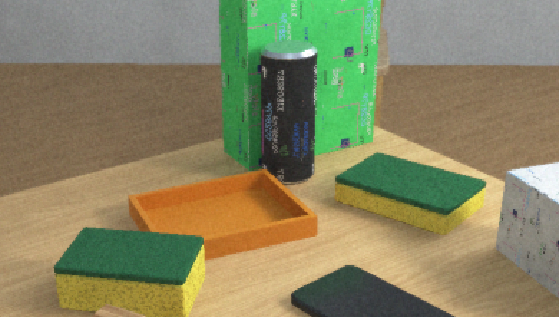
depth from camera for the tray at pixel (227, 213)
Answer in a sentence.
In camera coordinates, the tray at pixel (227, 213) has a depth of 75.3 cm.
How far away does point (227, 200) sit from the point where this was shot? Tell me briefly.
The z-distance from the camera to point (227, 200) is 77.8 cm.
Find the distance between the can at pixel (288, 109) and the camera. Tell me briefly.
The depth of the can at pixel (288, 109) is 77.9 cm.
What's the depth to the sponge at pixel (410, 192)? Answer in a sentence.
From the look of it, the sponge at pixel (410, 192) is 74.0 cm from the camera.
What's the camera's distance to point (327, 59)? Tell me briefly.
In camera coordinates, point (327, 59) has a depth of 84.5 cm.
Determine the distance from the can at pixel (288, 109) to the sponge at pixel (410, 192). Answer in a sentence.
The straight-line distance between the can at pixel (288, 109) and the sponge at pixel (410, 192) is 13.7 cm.
Find the real distance, not the image one, between point (327, 59) and the tray at pixel (227, 213). Answer in a sentence.
Measured in 3D, the distance from point (327, 59) to the tray at pixel (227, 213) is 20.0 cm.
For my depth test, please say which of point (478, 290) and point (367, 68) is the farther object. Answer in a sentence.
Of the two, point (478, 290) and point (367, 68), the farther is point (367, 68).
